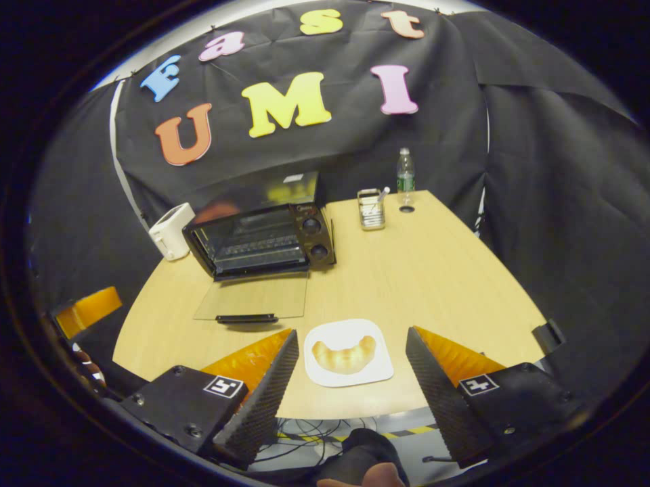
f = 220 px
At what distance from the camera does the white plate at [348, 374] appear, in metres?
about 0.281 metres
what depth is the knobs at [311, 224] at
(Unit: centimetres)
about 46.0 centimetres
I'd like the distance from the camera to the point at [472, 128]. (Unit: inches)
about 27.3 inches
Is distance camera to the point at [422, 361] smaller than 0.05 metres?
no
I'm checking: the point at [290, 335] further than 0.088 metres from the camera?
yes
